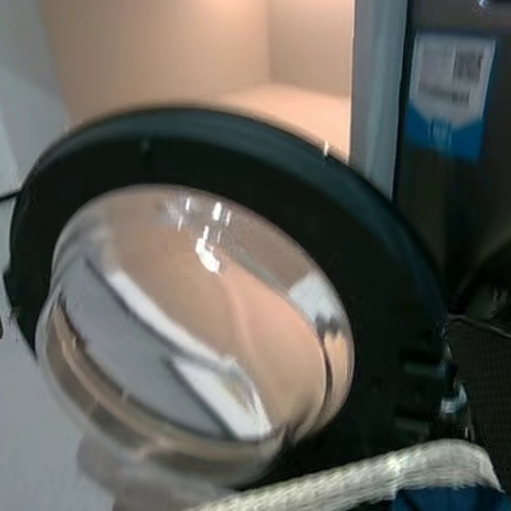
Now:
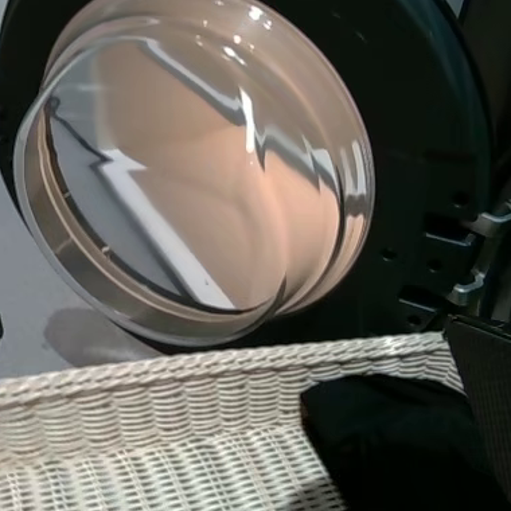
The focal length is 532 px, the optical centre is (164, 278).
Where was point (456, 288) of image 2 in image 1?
[443, 404]
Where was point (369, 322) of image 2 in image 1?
[371, 440]
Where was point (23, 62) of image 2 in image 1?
[34, 252]
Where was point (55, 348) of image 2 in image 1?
[89, 474]
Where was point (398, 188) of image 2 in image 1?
[372, 331]
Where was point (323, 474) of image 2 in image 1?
out of view
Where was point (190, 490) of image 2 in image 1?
out of view
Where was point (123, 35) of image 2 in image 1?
[116, 236]
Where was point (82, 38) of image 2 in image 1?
[83, 239]
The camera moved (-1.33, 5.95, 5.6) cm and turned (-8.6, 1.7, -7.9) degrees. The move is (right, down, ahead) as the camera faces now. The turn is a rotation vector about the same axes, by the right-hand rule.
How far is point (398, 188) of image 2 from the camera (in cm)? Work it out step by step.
In image 1: (372, 331)
Lens distortion: small
With the camera's turn undone = (372, 331) rotated by (8.6, -1.7, 7.9) degrees = (349, 278)
Shift in y = 278 - 188 = 90 px
Pixels from centre = 278 - 278 = 0 px
Depth = (focal length * move down - pixels from centre * move ahead) / shift = (532 * 5.95 - 0 * 5.6) / 90 = (3165.4 - 0) / 90 = 3165.4 / 90 = 35.2 cm
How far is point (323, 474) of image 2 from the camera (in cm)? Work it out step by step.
In image 1: out of view, so can't triangulate
Depth ~ 35.8 cm
